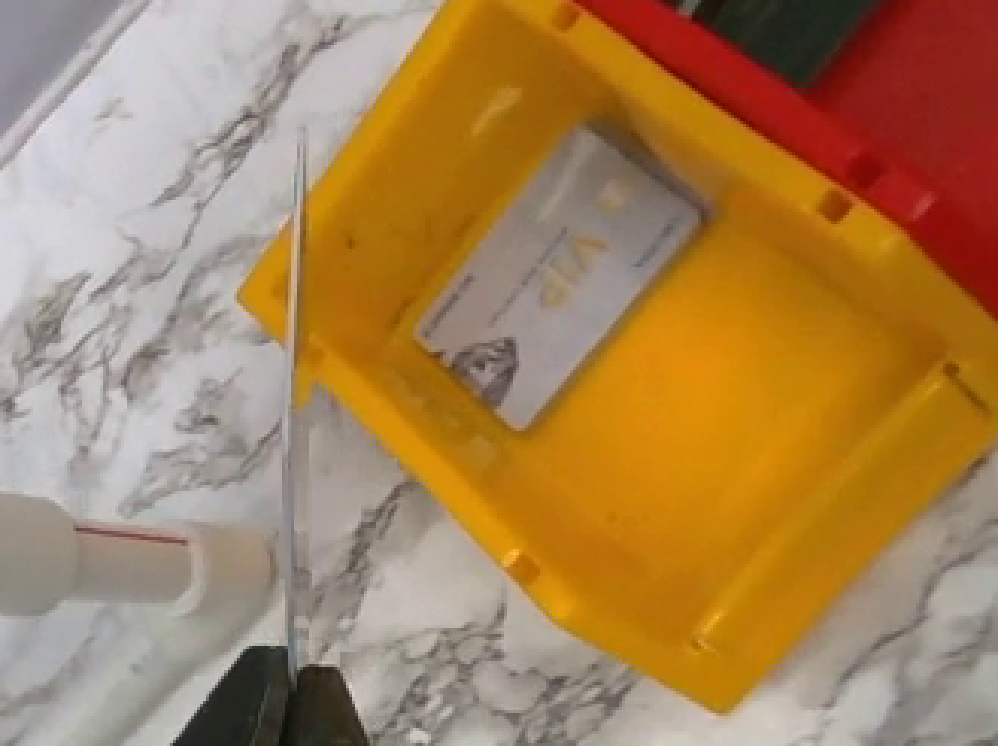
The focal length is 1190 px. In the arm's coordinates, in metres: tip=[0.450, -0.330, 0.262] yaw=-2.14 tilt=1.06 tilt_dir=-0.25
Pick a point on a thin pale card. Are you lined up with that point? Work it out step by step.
Thin pale card: at (602, 219)
Spot straight below the gripper: (672, 679)
Gap right in the image ≈ -0.026 m
Gap up in the image ≈ 0.143 m
Image right, in the arm's axes = (cos(yaw), sin(yaw)) = (cos(-2.14), sin(-2.14)) = (-0.539, -0.842)
Image up, in the arm's axes = (-sin(yaw), cos(yaw)) = (0.842, -0.539)
Move = gap right × image right + gap up × image up = -0.026 × (-0.539, -0.842) + 0.143 × (0.842, -0.539) = (0.134, -0.055) m
Target = tip + move = (0.450, -0.330) + (0.134, -0.055) = (0.584, -0.385) m
Length of the move = √(0.134² + (-0.055)²) = 0.145 m
Lined up (within 0.02 m)? 0.145 ≥ 0.02, so no
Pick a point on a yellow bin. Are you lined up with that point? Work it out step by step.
Yellow bin: at (802, 380)
Spot straight below the gripper: (672, 679)
Gap right in the image ≈ 0.030 m
Gap up in the image ≈ 0.086 m
Image right, in the arm's axes = (cos(yaw), sin(yaw)) = (cos(-2.14), sin(-2.14)) = (-0.539, -0.842)
Image up, in the arm's axes = (-sin(yaw), cos(yaw)) = (0.842, -0.539)
Move = gap right × image right + gap up × image up = 0.030 × (-0.539, -0.842) + 0.086 × (0.842, -0.539) = (0.056, -0.072) m
Target = tip + move = (0.450, -0.330) + (0.056, -0.072) = (0.506, -0.402) m
Length of the move = √(0.056² + (-0.072)²) = 0.091 m
Lined up (within 0.02 m)? 0.091 ≥ 0.02, so no
